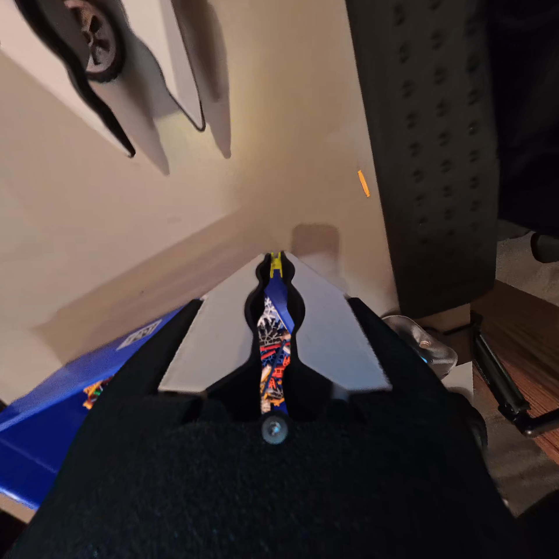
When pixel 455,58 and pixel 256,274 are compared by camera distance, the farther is pixel 455,58.
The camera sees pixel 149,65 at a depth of 17.7 centimeters.
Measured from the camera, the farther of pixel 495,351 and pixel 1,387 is pixel 495,351.
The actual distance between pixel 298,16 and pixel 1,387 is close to 48.8 centimeters.
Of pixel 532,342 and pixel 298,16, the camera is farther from pixel 532,342.
